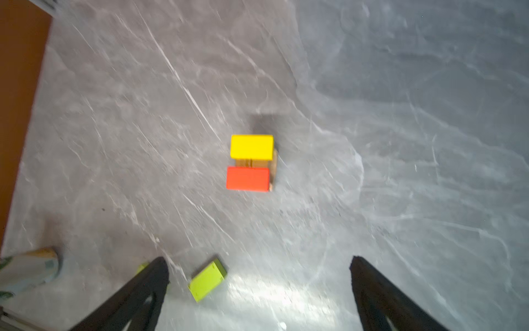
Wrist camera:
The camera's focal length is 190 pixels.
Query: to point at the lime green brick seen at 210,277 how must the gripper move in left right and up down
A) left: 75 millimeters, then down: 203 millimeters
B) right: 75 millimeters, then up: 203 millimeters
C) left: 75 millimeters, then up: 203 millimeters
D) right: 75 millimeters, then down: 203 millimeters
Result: A) left: 75 millimeters, then down: 203 millimeters
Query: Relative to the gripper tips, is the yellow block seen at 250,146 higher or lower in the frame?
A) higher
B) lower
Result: A) higher
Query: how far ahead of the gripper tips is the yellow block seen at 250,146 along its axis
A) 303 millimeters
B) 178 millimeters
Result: B) 178 millimeters
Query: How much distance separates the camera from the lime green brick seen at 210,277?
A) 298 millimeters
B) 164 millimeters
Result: A) 298 millimeters
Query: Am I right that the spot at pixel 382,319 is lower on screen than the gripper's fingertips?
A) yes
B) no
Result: A) yes
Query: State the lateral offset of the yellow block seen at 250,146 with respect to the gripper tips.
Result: Left: 8 millimeters
